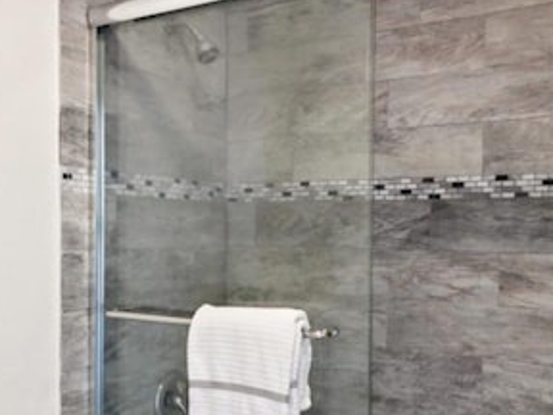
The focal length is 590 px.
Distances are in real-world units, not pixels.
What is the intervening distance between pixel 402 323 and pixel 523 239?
1.50ft

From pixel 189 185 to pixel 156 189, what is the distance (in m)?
0.10

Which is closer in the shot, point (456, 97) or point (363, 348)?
point (363, 348)

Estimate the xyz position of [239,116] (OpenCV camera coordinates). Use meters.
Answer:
(-0.10, -0.24, 1.58)

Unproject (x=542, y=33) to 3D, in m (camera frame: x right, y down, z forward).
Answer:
(0.78, -0.51, 1.84)

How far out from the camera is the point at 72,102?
1571 mm

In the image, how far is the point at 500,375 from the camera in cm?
185

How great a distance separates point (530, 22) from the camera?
1.86 metres

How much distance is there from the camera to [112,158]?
1656 mm

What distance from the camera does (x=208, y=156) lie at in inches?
64.2

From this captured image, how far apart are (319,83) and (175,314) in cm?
72

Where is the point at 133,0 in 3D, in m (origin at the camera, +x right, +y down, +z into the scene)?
(-0.38, -0.54, 1.56)

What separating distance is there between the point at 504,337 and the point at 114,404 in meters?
1.19

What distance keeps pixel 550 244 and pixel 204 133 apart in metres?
1.07

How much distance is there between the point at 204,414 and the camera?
149 centimetres

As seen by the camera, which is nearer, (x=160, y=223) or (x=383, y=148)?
(x=160, y=223)

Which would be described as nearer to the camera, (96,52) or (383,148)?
(96,52)

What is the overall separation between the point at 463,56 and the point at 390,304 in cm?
83

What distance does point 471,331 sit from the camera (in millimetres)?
1896

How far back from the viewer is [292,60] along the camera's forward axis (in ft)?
4.86

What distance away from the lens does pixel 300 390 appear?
1.43 m
